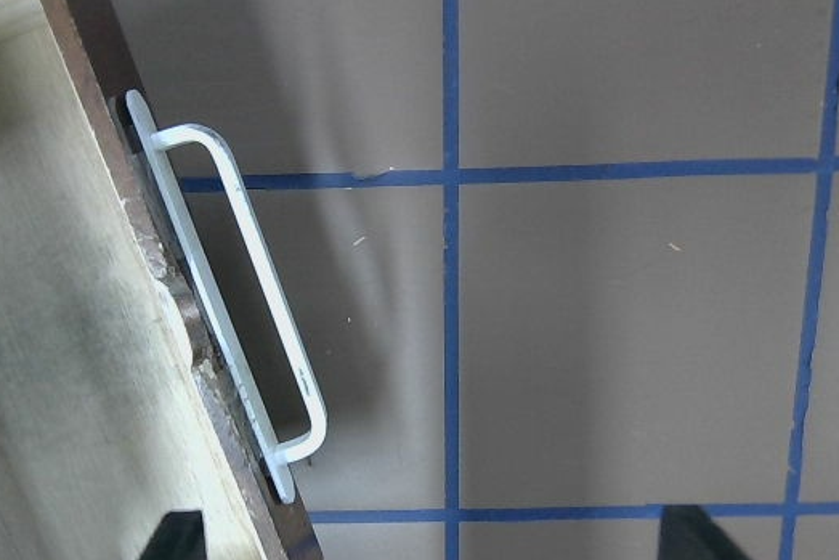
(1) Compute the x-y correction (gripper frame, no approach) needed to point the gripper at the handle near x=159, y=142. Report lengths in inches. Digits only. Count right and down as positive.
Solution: (-4.4, -3.5)
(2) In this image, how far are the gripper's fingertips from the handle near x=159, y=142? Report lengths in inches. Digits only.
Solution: 9.3
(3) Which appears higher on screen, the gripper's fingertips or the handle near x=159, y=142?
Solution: the handle near x=159, y=142
